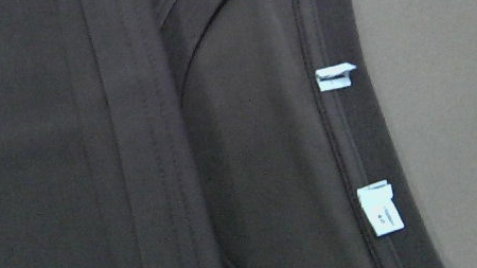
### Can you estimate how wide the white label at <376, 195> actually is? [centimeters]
1.1 cm

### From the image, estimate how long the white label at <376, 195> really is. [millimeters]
19 mm

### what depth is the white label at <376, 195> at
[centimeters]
18.8 cm

